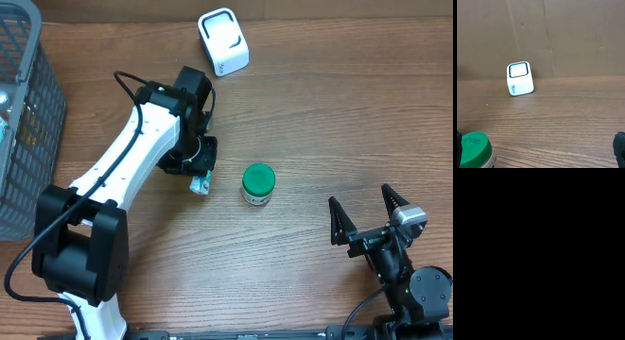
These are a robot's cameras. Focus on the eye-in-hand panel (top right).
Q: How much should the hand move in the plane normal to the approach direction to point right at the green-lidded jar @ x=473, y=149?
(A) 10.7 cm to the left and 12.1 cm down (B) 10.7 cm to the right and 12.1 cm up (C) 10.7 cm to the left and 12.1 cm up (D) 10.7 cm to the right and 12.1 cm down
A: A
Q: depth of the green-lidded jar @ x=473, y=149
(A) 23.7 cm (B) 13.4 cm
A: A
